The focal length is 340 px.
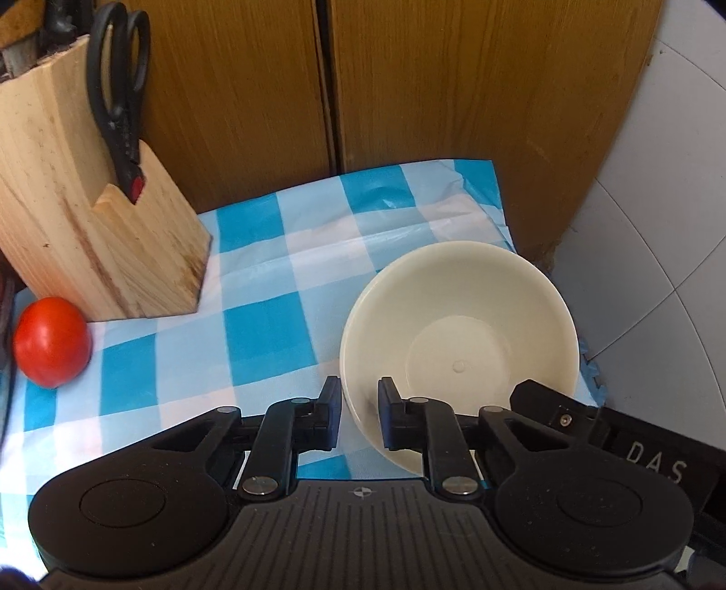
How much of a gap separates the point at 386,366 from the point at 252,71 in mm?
213

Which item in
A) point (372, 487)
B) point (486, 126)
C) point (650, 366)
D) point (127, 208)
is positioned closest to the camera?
point (372, 487)

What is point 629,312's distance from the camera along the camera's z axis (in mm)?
390

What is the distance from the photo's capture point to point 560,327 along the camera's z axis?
0.161m

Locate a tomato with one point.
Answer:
[51,341]

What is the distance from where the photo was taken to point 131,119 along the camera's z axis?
133mm

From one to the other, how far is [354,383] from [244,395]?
0.082 metres

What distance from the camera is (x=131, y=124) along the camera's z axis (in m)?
0.135

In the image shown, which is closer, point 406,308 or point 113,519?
point 113,519

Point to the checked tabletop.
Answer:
(254,317)

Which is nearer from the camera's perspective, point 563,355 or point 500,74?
point 563,355

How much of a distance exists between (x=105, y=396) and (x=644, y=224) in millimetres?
604

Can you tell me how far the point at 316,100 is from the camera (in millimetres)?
223

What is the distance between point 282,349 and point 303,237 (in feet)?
0.308

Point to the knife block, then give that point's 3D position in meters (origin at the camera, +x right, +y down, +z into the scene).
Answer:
(86, 218), at (-0.150, -0.049, 0.135)

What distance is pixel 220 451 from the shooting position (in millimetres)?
75

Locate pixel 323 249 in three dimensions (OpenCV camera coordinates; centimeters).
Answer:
(-2.9, -4.3, 25.0)

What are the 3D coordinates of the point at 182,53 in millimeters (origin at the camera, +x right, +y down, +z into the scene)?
(-119, -167, 153)

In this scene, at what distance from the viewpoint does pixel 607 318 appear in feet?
1.444

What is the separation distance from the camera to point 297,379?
200 millimetres
